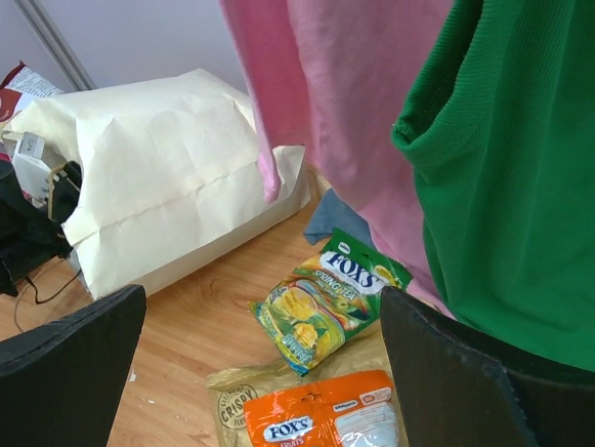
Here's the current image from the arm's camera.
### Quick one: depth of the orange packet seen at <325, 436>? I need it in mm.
The orange packet seen at <325, 436> is at a depth of 335 mm.

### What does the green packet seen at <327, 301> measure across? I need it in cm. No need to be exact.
The width across the green packet seen at <327, 301> works out to 15 cm.

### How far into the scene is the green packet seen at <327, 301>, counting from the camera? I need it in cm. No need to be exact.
The green packet seen at <327, 301> is at a depth of 42 cm.

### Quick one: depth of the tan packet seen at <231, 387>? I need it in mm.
Relative to the camera, the tan packet seen at <231, 387> sits at a depth of 411 mm.

